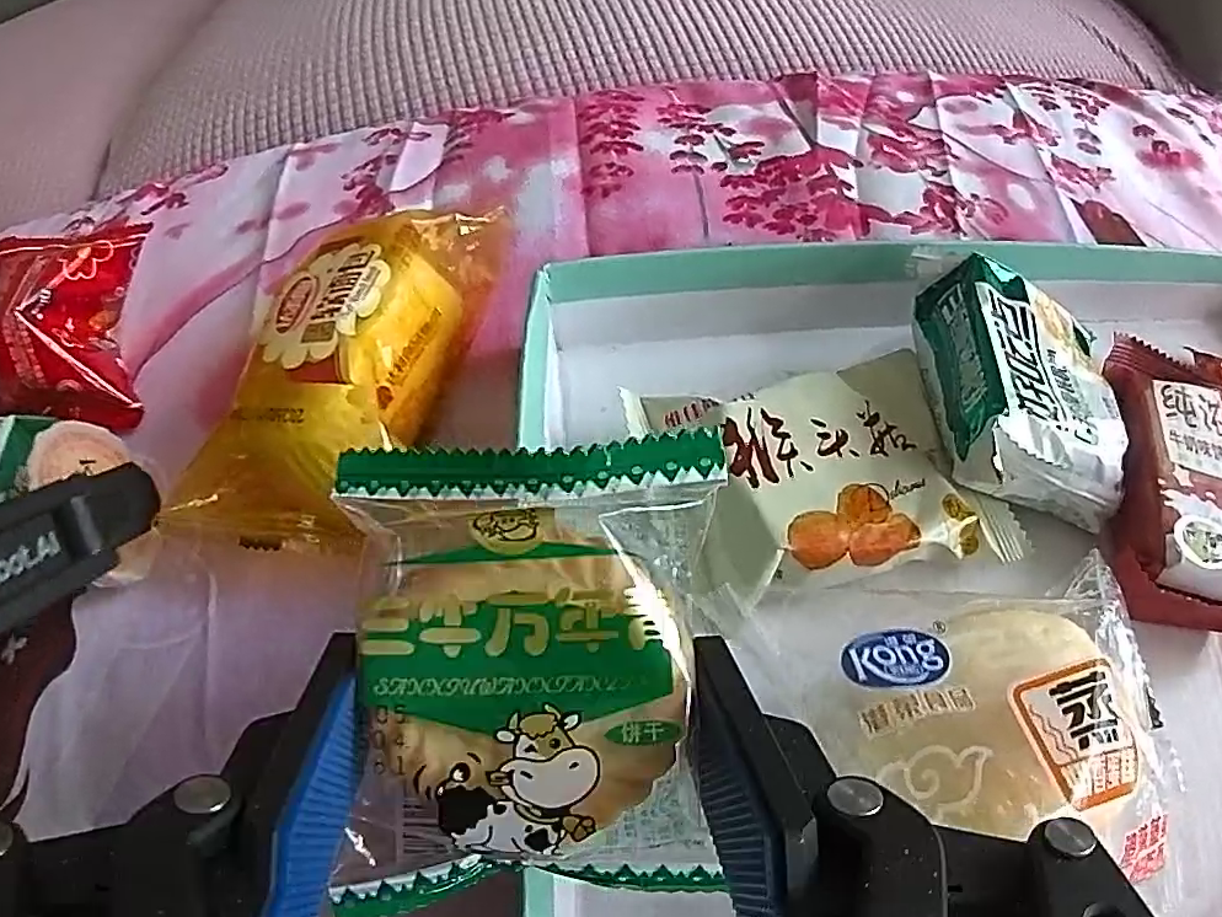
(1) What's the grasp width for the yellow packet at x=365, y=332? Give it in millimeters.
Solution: about 49 mm
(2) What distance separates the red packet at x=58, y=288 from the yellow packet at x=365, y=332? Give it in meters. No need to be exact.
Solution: about 0.12 m
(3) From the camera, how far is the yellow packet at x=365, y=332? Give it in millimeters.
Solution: about 172 mm
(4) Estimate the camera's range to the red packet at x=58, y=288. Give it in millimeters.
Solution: about 207 mm
